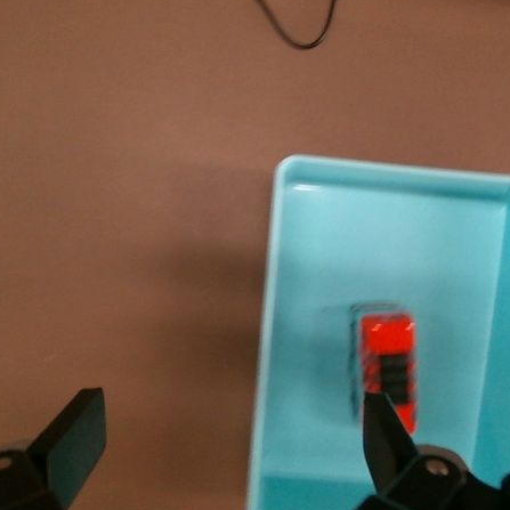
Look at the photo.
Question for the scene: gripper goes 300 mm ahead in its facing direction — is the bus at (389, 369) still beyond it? no
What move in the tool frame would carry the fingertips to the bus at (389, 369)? right 118 mm, down 74 mm, forward 207 mm
